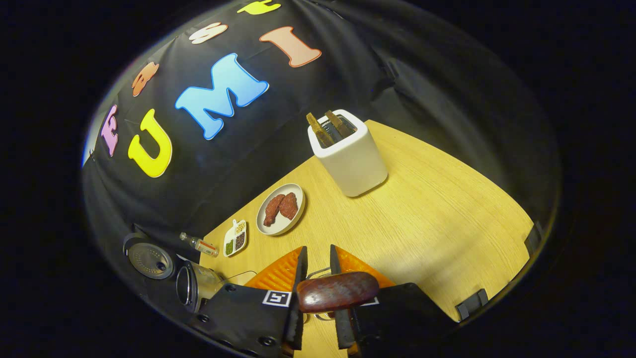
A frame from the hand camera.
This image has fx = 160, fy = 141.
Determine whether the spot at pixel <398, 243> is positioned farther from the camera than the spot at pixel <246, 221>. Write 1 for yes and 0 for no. 0
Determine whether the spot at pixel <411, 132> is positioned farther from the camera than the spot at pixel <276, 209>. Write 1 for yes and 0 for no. 1
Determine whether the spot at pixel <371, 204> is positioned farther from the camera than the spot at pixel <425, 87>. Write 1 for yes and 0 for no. 0
